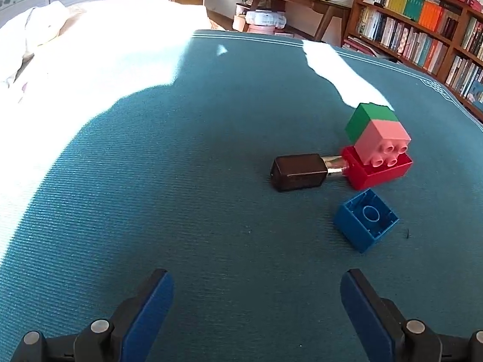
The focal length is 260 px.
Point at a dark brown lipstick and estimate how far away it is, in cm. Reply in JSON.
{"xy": [298, 172], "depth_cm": 17.2}
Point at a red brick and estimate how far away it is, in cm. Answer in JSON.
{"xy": [377, 172], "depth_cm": 18.3}
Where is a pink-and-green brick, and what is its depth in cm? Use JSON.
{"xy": [377, 131], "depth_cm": 16.3}
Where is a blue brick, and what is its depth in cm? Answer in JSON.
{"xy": [365, 219], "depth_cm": 15.7}
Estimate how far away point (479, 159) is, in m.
0.276
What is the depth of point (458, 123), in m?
0.338
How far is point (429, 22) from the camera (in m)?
1.030
